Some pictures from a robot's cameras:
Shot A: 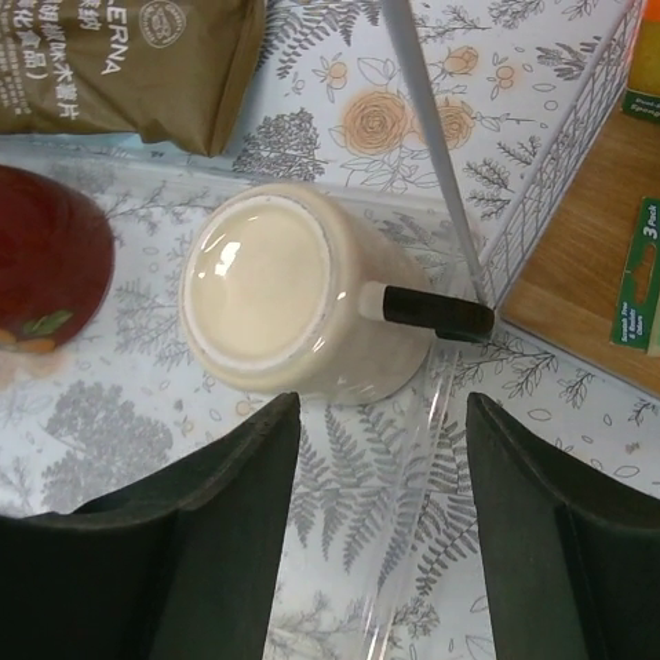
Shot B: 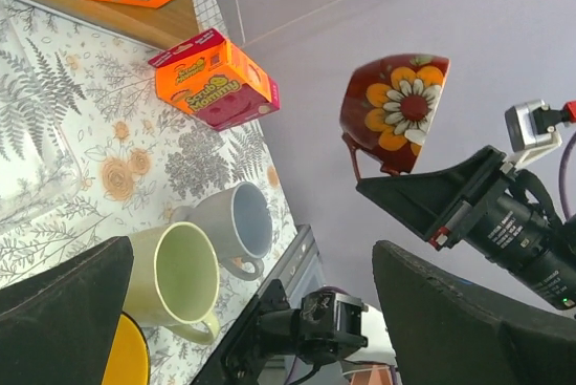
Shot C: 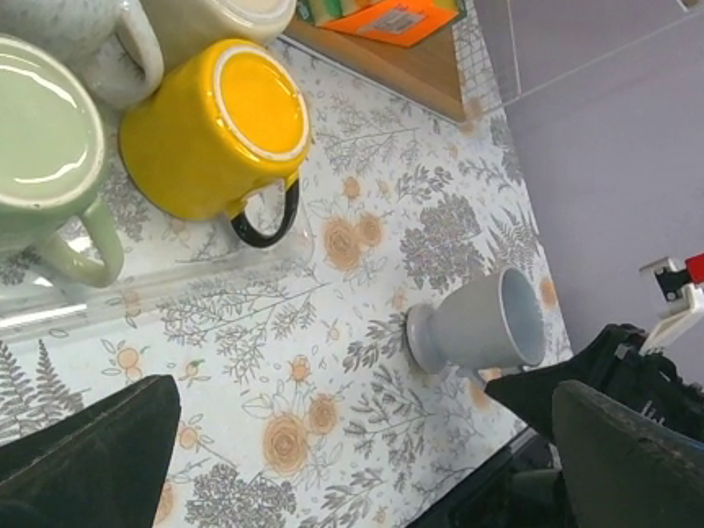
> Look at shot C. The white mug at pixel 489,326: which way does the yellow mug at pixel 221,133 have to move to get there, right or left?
Right.
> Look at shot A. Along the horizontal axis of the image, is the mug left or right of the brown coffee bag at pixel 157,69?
Right.
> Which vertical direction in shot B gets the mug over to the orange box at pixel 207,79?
Up.
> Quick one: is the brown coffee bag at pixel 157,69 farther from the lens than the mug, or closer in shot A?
Farther.
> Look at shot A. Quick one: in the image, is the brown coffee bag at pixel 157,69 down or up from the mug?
Up.
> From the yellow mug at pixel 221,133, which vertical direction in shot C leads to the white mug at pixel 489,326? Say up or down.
Down.
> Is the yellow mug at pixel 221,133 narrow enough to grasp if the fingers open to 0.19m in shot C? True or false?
True.
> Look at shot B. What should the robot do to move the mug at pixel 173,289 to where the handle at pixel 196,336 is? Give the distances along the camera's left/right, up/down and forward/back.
Right by 0.021m, down by 0.046m, forward by 0.003m.
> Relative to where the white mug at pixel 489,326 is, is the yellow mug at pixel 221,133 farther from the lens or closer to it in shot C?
Closer.
